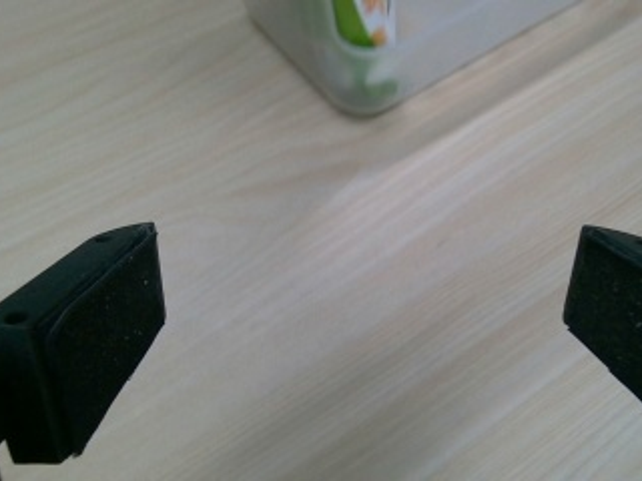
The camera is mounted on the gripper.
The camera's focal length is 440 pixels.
- The point at (93, 459) or the point at (638, 25): which one is nearer the camera?
- Pretty sure it's the point at (93, 459).
- What's the depth to the point at (570, 171)?
- About 0.219m.
- In terms of depth, which comes first from the camera: the point at (269, 295) or the point at (498, 47)?
- The point at (269, 295), I think.
- How much distance separates the camera from the point at (261, 313)?
- That's 0.194m.
- I want to know how far the point at (49, 121) is from the camera.
- The point at (49, 121) sits about 0.250m away.
- What's the straight distance from the point at (638, 25) over to the point at (261, 313)?
- 0.289m or so.
